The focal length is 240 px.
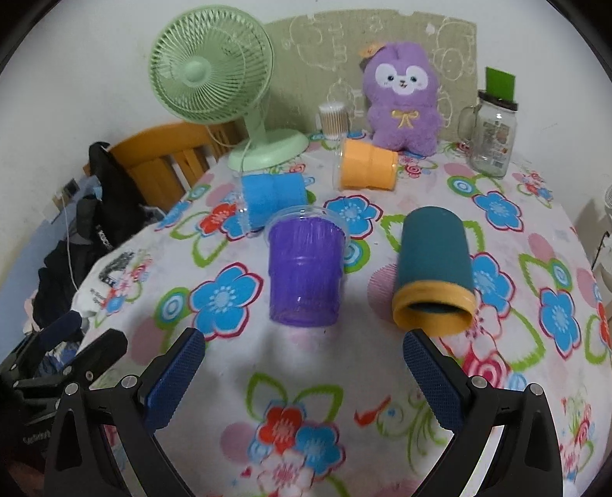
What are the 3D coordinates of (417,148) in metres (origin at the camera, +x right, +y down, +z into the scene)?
(0.193, -0.178, 0.359)

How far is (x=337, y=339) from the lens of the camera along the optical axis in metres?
0.185

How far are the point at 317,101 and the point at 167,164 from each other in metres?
0.541

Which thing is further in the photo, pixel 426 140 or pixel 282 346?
pixel 426 140

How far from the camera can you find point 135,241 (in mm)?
552

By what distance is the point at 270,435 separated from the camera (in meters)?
0.137

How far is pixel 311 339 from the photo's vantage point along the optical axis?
0.189m

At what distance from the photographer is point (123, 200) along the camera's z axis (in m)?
0.695

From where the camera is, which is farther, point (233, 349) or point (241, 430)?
point (233, 349)

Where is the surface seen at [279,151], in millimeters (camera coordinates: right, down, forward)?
(-49, -184, 425)

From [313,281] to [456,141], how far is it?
46.7 centimetres

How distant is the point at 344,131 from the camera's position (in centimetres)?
45.2

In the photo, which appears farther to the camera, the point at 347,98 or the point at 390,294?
the point at 347,98

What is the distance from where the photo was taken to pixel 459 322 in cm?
15.8

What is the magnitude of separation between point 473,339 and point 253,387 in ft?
0.625

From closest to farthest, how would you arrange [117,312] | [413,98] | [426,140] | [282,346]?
[282,346], [117,312], [413,98], [426,140]

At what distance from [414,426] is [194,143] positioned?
0.725m

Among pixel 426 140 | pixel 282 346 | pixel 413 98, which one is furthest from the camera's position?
pixel 426 140

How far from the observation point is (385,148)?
38.4 centimetres

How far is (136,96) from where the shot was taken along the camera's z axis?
0.497 metres

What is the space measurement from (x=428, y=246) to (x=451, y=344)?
84 mm

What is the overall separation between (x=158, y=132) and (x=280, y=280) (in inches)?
27.08

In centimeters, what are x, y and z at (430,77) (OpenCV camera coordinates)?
(21.4, -30.0, 29.1)
